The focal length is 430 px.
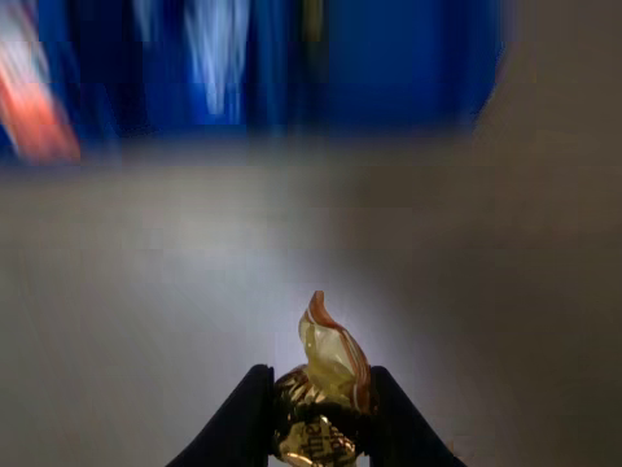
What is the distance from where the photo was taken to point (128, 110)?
0.250 m

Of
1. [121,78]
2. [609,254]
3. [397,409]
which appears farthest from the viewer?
[609,254]

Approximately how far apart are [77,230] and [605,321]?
350 millimetres

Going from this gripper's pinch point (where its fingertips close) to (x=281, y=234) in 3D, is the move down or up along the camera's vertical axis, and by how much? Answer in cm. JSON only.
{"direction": "up", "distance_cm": 3.1}

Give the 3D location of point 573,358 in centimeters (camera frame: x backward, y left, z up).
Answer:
(-26.7, -17.1, -8.1)

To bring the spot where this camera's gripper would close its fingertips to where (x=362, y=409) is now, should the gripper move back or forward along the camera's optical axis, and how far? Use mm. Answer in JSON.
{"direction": "back", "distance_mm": 19}

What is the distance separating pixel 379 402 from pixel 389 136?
8.67 inches

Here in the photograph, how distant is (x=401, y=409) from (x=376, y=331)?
0.675ft

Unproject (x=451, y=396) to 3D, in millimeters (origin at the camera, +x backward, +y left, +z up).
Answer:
(-271, -92, -106)

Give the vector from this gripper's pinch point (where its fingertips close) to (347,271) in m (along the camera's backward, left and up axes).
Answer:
(-0.175, -0.020, 0.007)

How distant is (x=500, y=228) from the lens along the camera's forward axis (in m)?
0.269

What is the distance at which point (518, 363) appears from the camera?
26.9 cm

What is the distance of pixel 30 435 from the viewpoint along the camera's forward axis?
286mm

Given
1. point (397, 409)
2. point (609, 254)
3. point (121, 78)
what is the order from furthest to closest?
1. point (609, 254)
2. point (121, 78)
3. point (397, 409)

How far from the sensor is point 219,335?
0.279 meters

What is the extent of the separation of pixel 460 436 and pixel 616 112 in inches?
9.15

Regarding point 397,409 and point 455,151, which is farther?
point 455,151

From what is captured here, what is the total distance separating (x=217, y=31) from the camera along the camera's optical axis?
0.244 meters

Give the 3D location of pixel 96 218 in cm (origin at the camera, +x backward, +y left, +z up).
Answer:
(-28.2, 14.0, 1.0)

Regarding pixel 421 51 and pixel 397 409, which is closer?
pixel 397 409

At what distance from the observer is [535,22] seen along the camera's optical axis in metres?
0.266

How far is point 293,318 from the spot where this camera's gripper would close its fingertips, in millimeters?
179

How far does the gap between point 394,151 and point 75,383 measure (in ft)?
0.850

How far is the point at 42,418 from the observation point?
28.5 centimetres

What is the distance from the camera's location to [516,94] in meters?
0.267

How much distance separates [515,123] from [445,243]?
8.9cm
